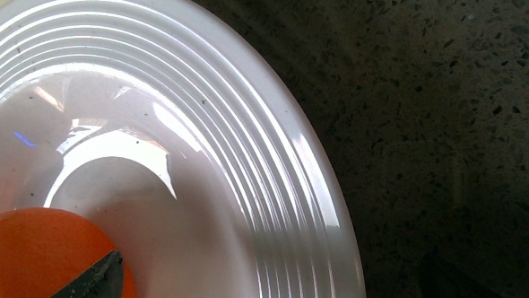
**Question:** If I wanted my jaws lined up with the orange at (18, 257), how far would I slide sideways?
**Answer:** 7.8 centimeters to the left

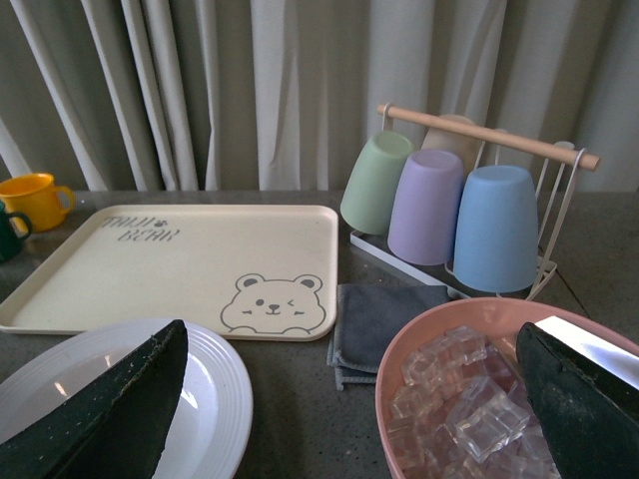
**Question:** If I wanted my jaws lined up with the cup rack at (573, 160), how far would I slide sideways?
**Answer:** 22.0 centimeters to the right

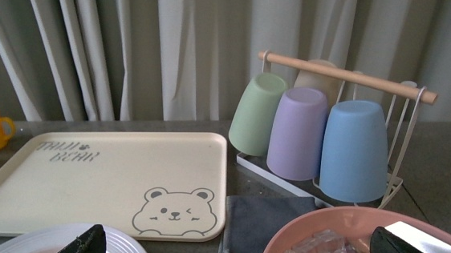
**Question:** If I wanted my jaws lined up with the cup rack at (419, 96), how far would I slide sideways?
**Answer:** 22.0 centimeters to the right

